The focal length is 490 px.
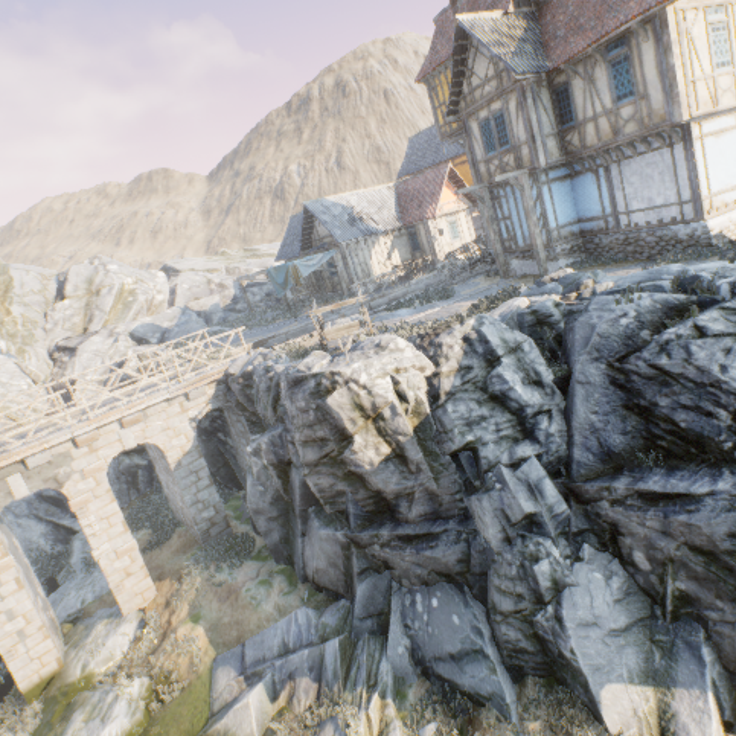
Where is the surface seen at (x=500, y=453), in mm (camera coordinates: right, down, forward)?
(3163, 1977, 11487)

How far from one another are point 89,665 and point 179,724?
482 centimetres

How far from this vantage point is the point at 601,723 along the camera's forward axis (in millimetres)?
10010

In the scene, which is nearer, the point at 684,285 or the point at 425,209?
the point at 684,285

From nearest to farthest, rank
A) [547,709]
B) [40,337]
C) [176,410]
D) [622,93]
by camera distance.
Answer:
[547,709] < [622,93] < [176,410] < [40,337]

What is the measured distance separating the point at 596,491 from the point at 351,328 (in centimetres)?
799

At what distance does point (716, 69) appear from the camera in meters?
12.9

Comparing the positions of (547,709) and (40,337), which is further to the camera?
(40,337)

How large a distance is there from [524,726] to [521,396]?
22.7 feet

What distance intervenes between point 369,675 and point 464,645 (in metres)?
2.61

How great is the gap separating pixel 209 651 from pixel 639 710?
11.5m

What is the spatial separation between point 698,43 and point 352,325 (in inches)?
506

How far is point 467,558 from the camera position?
12337mm

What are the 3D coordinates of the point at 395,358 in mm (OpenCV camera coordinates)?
(752, -279, 12686)

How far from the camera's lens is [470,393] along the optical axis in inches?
478

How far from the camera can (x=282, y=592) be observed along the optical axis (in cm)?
1631

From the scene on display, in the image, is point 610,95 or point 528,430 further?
point 610,95

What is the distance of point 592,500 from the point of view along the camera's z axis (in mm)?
11002

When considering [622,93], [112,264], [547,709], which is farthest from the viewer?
[112,264]

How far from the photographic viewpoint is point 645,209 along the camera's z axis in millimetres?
15337

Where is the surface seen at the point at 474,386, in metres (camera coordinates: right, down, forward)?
(2.73, 0.43, 12.22)

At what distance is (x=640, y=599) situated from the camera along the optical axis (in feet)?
34.7

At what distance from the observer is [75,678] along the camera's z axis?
16.3 m
